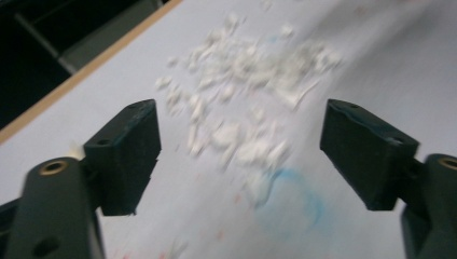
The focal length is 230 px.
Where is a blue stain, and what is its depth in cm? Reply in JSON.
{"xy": [289, 215], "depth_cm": 16.1}
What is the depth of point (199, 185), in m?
0.198
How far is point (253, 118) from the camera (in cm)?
22.4
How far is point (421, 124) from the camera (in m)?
0.172
